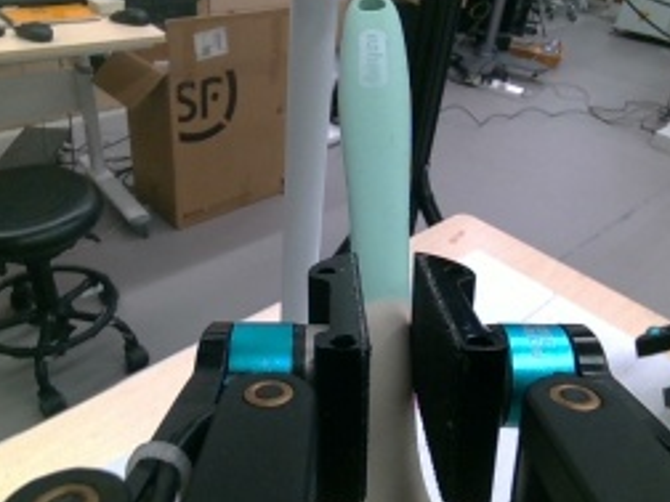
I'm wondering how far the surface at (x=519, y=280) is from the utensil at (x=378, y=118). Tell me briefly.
Approximately 0.71 meters.
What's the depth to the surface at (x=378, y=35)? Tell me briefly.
0.14 meters or so.
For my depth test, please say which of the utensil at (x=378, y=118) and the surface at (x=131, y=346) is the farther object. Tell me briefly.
It would be the surface at (x=131, y=346).
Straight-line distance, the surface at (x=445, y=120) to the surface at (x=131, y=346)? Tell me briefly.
approx 2.21 meters
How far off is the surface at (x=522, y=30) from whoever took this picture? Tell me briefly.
The surface at (x=522, y=30) sits about 4.40 meters away.
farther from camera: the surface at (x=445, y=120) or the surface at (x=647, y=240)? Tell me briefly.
It would be the surface at (x=445, y=120).
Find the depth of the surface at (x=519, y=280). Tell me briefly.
0.79 meters, roughly.
